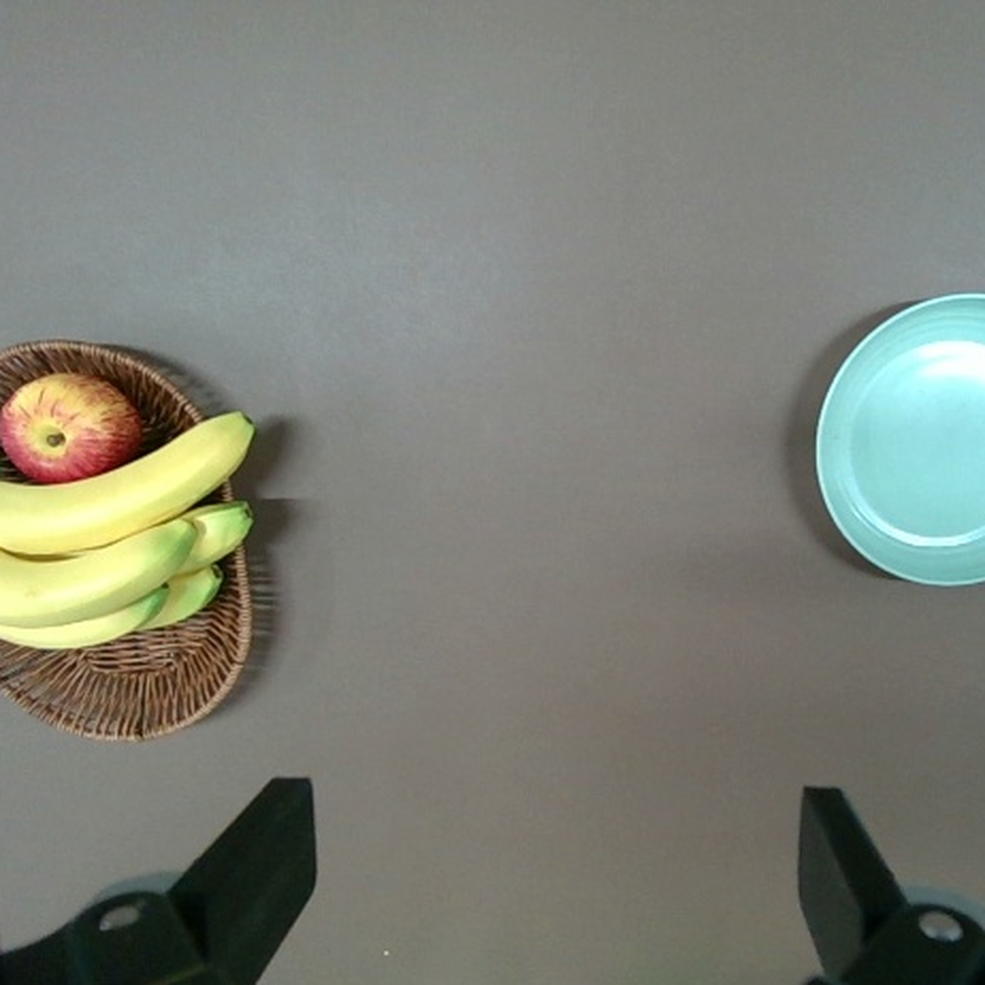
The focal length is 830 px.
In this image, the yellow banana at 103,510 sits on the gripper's left.
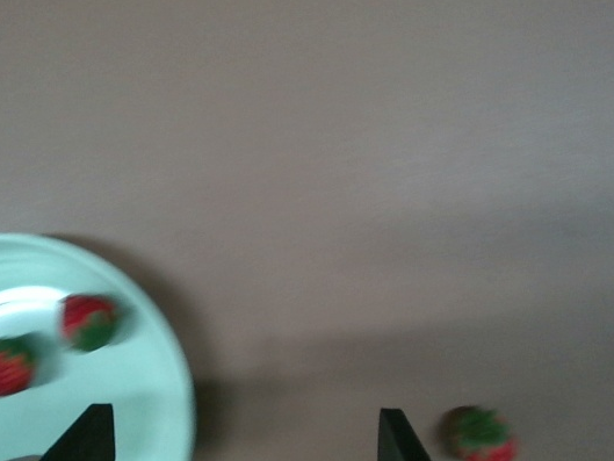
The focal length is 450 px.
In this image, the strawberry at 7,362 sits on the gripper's left.
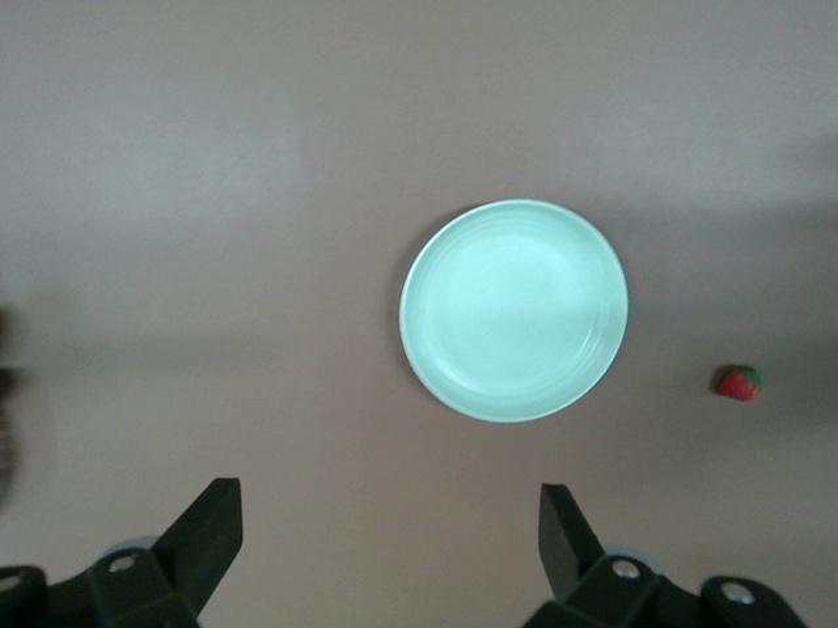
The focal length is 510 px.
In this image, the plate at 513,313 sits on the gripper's right.
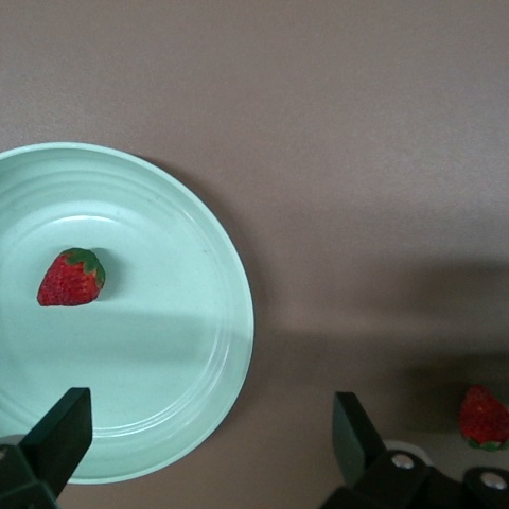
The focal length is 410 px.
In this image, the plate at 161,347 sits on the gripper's left.
